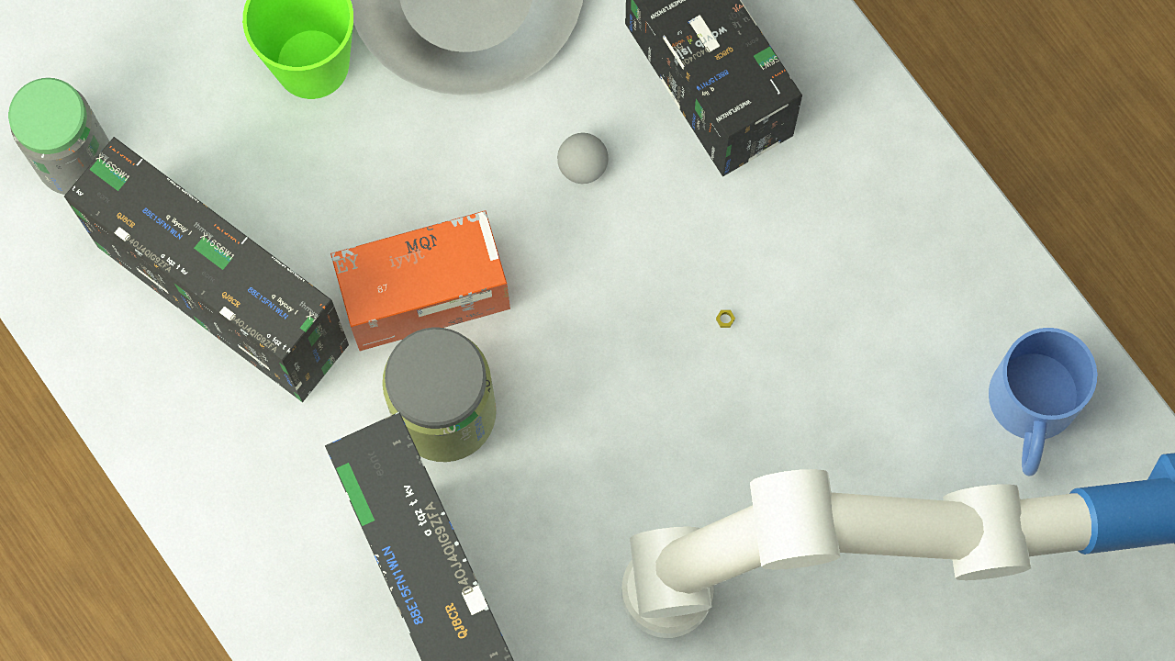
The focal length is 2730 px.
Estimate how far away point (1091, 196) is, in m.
3.01
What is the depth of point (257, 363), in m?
2.08
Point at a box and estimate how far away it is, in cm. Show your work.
Location: (421, 280)
Endpoints: (344, 302), (499, 259)
Span in the image = √((499 - 344)² + (302 - 259)²) = 161 px
Actual span ≈ 12.0 cm
Distance = focal length × actual span / span in the image = 2730 × 12.0 / 161 = 203.5 cm
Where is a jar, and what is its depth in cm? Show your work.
Location: (55, 131)
Endpoints: (25, 84), (84, 170)
Span in the image = √((84 - 25)² + (170 - 84)²) = 104 px
Actual span ≈ 8.1 cm
Distance = focal length × actual span / span in the image = 2730 × 8.1 / 104 = 212.6 cm
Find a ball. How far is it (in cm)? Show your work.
Location: (582, 158)
Endpoints: (565, 176), (600, 140)
Span in the image = √((600 - 565)² + (176 - 140)²) = 50 px
Actual span ≈ 3.8 cm
Distance = focal length × actual span / span in the image = 2730 × 3.8 / 50 = 207.5 cm
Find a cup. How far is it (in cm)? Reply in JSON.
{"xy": [302, 42], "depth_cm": 217.1}
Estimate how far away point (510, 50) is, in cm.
216.3
